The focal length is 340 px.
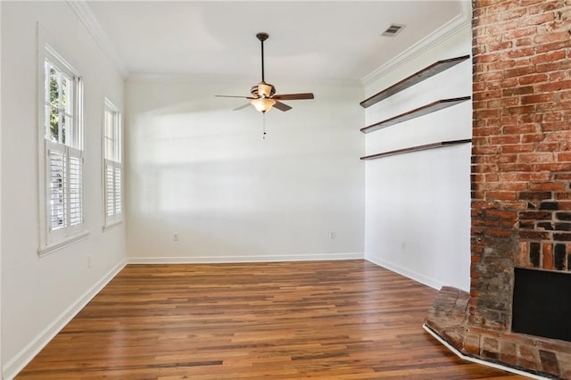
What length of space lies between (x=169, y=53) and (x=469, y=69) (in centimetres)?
351

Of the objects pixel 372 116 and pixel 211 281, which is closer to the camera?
pixel 211 281

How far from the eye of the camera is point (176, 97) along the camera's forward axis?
5227mm

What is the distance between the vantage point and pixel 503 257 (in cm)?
247

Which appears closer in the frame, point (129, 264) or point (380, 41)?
point (380, 41)

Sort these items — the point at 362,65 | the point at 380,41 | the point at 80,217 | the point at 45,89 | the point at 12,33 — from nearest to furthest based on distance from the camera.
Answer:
the point at 12,33, the point at 45,89, the point at 80,217, the point at 380,41, the point at 362,65

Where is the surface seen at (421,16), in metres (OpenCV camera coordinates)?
(1.38, -1.76, 3.41)

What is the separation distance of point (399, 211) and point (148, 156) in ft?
12.5

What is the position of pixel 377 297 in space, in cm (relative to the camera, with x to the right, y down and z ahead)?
(100, 116, 363)

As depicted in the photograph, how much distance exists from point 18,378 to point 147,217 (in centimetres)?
323

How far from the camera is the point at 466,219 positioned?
3.49 m

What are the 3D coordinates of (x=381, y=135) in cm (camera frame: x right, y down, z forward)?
(147, -84, 514)

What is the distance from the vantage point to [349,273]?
4.66 m

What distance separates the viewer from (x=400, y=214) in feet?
15.3

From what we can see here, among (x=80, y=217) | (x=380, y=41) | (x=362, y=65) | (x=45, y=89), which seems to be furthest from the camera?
(x=362, y=65)

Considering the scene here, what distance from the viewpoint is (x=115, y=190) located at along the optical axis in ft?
15.1

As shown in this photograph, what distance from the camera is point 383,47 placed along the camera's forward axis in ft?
13.8

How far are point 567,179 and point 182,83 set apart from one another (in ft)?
16.0

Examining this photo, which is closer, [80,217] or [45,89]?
[45,89]

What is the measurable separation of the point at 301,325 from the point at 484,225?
1678 millimetres

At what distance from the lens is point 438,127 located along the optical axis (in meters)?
3.90

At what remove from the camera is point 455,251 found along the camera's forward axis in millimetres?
3656

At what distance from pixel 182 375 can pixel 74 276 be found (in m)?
1.70
